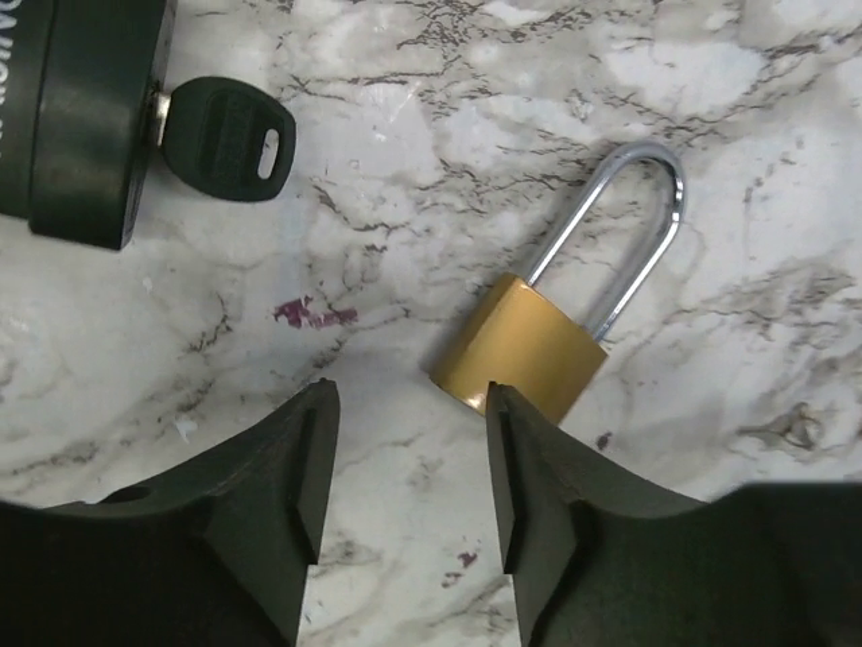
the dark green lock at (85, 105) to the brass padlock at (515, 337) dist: 13 centimeters
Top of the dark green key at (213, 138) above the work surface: 2 centimeters
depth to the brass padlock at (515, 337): 18 centimeters
